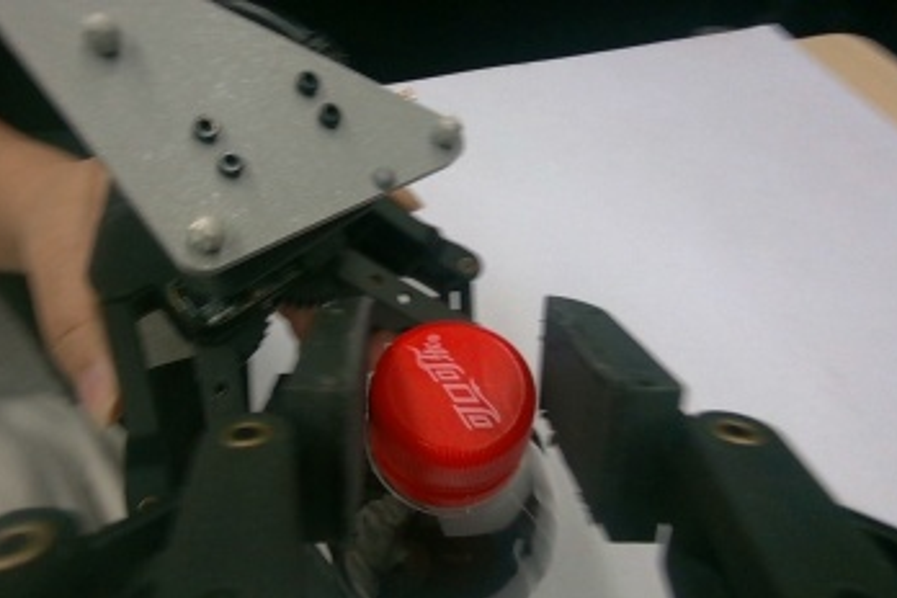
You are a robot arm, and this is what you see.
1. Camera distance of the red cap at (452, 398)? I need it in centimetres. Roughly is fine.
10
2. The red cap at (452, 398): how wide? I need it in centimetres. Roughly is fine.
3
